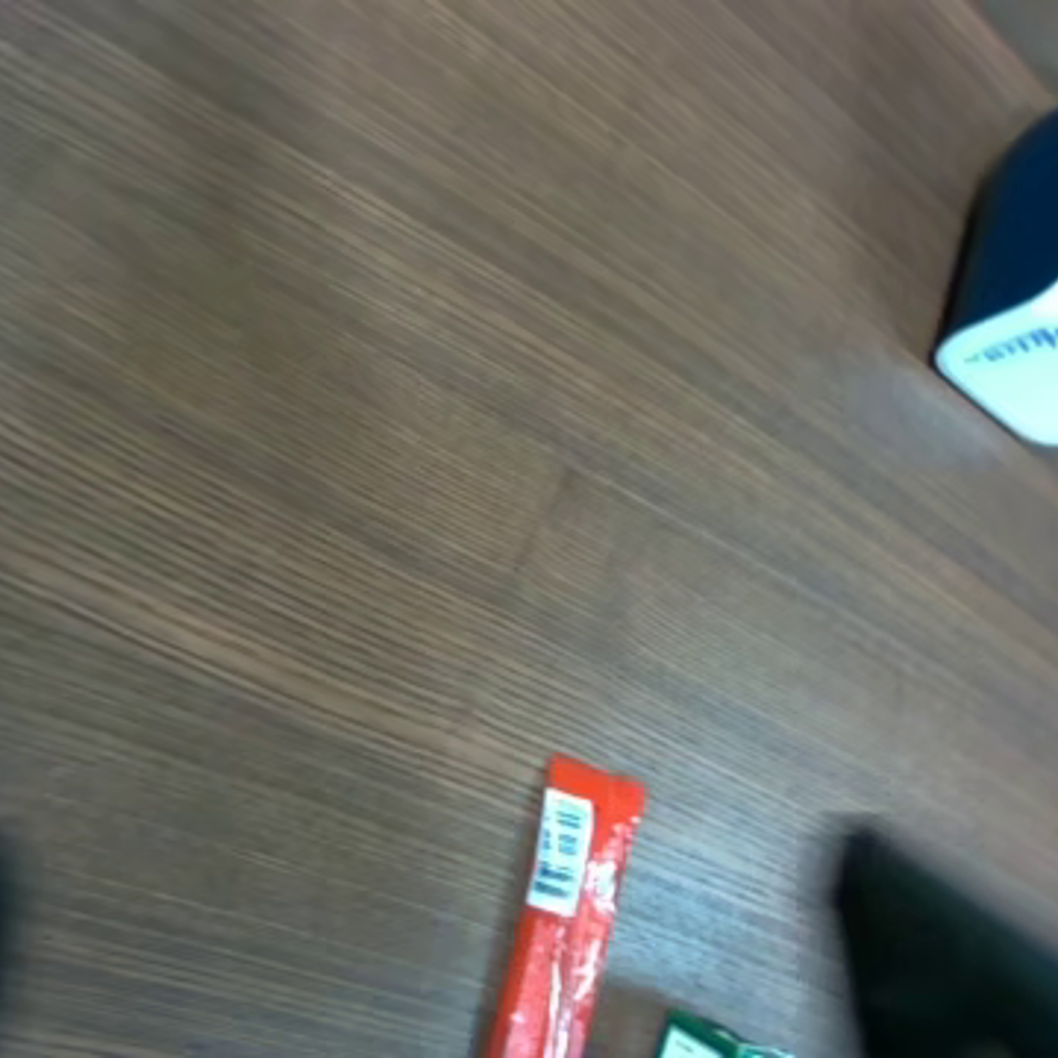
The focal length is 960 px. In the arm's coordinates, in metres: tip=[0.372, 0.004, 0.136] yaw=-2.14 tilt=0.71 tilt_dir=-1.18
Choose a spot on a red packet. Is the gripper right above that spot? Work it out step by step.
Red packet: pixel (592, 797)
Where the gripper would land: (143, 729)
Error right in the picture ≈ 0.130 m
Error up in the picture ≈ -0.025 m
Picture right, in the arm's axes = (cos(yaw), sin(yaw)) = (cos(-2.14), sin(-2.14)) = (-0.539, -0.842)
Picture up, in the arm's axes = (-sin(yaw), cos(yaw)) = (0.842, -0.539)
Move = error right * picture right + error up * picture up = 0.130 * (-0.539, -0.842) + (-0.025) * (0.842, -0.539) = (-0.091, -0.096) m
Target = tip + move = (0.372, 0.004) + (-0.091, -0.096) = (0.281, -0.092) m
Length of the move = sqrt((-0.091)^2 + (-0.096)^2) = 0.132 m
Lined up (within 0.02 m)? 0.132 >= 0.02, so no
